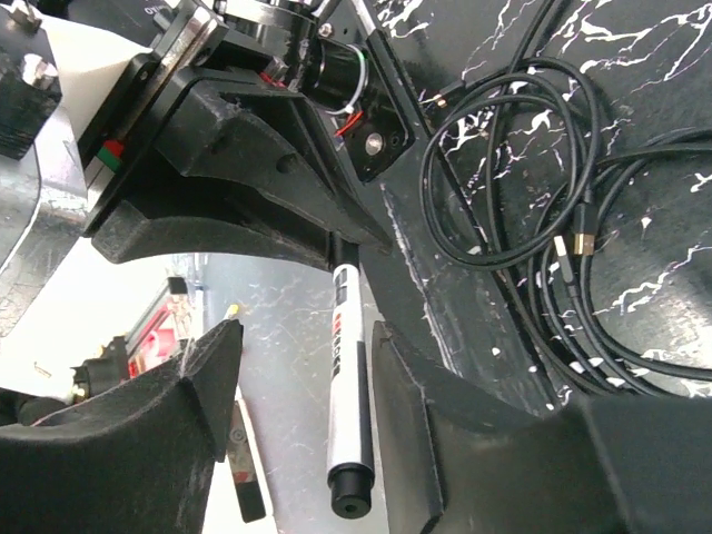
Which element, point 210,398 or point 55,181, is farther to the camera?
point 210,398

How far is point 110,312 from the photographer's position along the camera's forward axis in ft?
3.258

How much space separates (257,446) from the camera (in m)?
0.606

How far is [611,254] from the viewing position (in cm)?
30.4

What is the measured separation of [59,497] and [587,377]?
0.318 m

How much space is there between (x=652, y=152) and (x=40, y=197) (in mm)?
300

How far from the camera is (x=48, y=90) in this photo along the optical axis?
8.2 centimetres

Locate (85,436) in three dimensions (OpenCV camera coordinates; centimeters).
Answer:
(-3.0, 1.9, 5.1)

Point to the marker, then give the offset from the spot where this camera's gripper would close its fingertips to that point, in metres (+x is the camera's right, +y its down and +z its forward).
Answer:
(348, 378), offset (0.014, 0.011, -0.017)

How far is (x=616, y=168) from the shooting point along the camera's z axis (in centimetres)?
29.9

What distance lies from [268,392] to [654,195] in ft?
1.493

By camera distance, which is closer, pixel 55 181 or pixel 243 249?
pixel 55 181

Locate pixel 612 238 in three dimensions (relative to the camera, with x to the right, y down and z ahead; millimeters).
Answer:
(157, -17, 303)

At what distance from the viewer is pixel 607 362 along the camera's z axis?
296 millimetres

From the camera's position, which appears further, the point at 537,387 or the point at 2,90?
the point at 537,387

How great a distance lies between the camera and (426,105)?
41.0 centimetres

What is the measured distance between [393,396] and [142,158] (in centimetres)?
9.0

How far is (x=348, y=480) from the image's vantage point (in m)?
0.107
